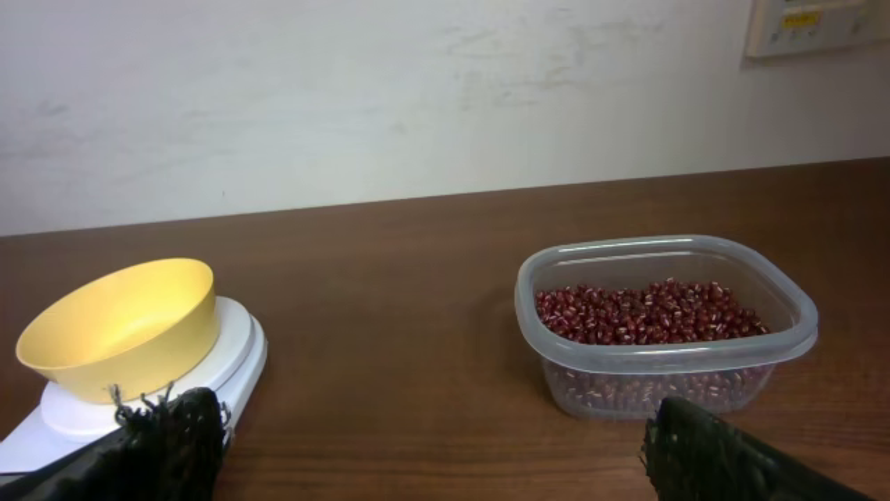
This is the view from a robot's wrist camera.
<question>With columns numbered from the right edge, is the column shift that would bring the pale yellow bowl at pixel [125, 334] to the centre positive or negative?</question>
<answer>negative</answer>
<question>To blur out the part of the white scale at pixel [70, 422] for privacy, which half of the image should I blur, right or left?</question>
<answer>left</answer>
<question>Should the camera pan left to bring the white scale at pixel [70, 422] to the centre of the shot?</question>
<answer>yes</answer>
